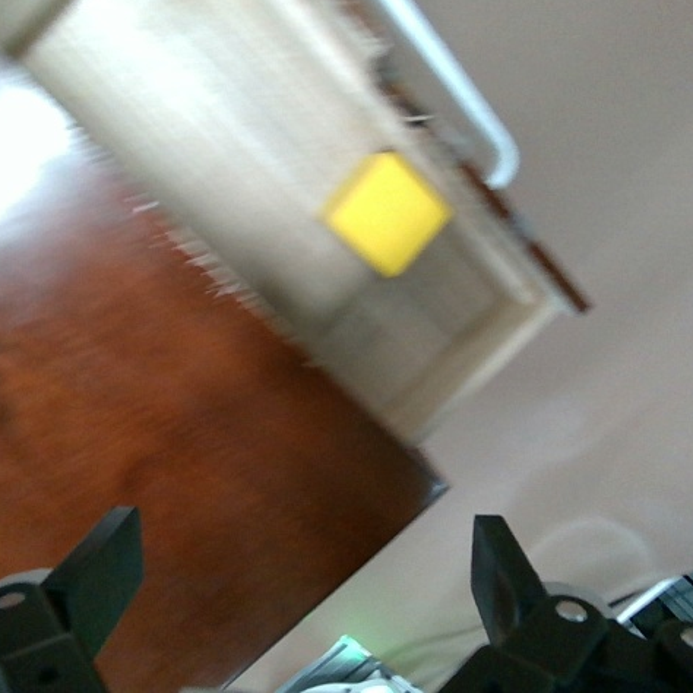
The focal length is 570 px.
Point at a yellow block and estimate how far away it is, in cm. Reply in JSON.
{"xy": [389, 214], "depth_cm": 34.9}
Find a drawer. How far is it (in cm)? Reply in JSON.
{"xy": [209, 165], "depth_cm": 35.9}
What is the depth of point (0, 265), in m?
0.243
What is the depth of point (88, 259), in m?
0.249
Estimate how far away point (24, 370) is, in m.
0.259
